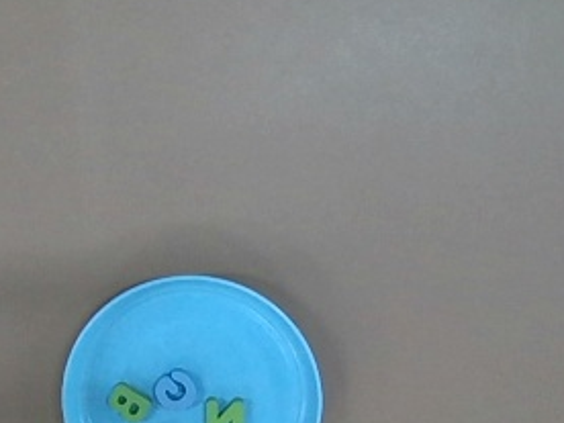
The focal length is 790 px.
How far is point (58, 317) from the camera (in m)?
0.615
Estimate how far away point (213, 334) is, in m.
0.611
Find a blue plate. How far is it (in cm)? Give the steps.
Pixel: (193, 387)
Edges: (62, 399), (321, 399)
Size in pixels = 321 - 62 = 259 px
Actual size ~ 19.7 cm
Depth = focal length * actual size / size in pixels = 790 * 19.7 / 259 = 60.1 cm
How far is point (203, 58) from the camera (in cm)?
57.5
